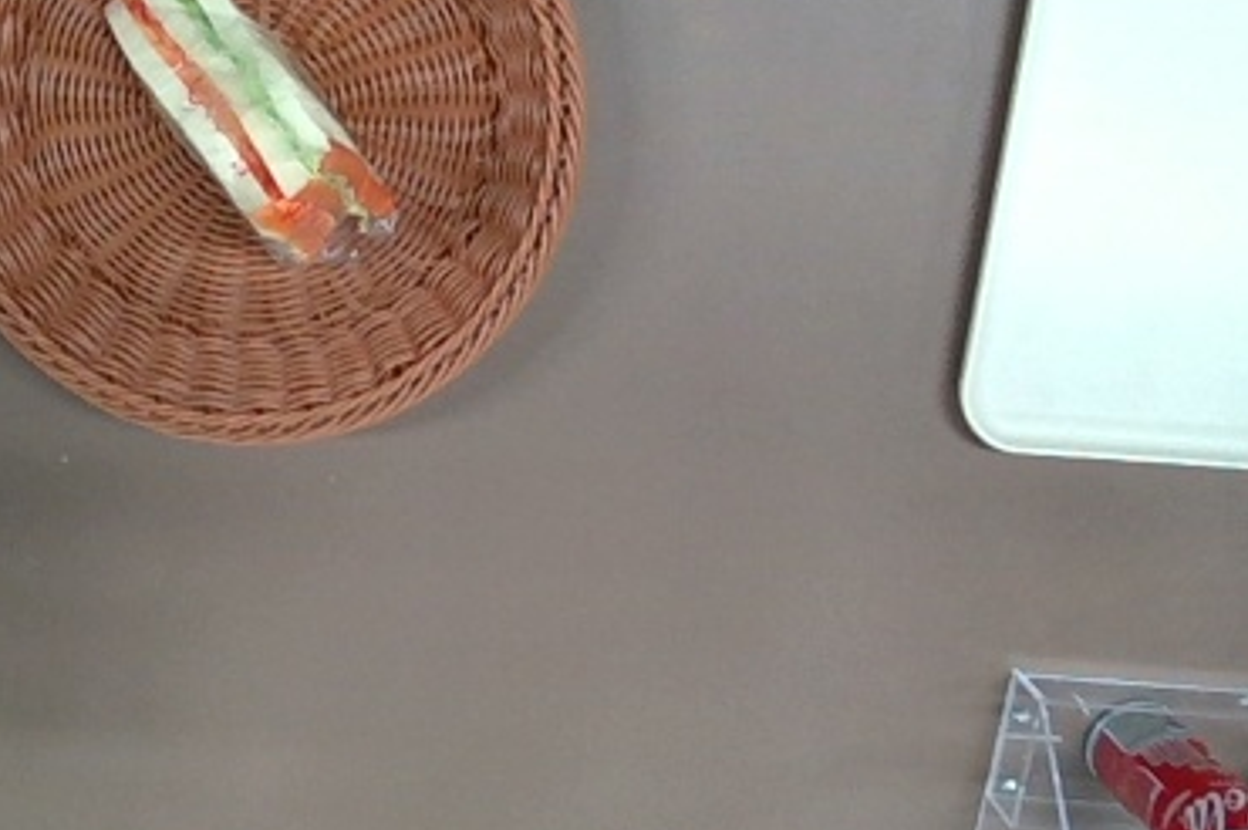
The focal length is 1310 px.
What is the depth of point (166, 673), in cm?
68.8
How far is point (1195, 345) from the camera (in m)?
0.644
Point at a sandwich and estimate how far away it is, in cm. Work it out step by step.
Location: (247, 113)
Edge pixels: (197, 152), (295, 76)
Span in pixels = √((295 - 197)² + (152 - 76)²) = 124 px
Physical span ≈ 4.9 cm
Distance = focal length × physical span / span in pixels = 1310 × 4.9 / 124 = 51.8 cm
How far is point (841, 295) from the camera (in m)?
0.639
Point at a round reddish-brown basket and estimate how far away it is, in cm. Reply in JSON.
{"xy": [21, 194], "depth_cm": 60.1}
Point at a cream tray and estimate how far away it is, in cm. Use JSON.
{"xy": [1236, 194], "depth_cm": 62.5}
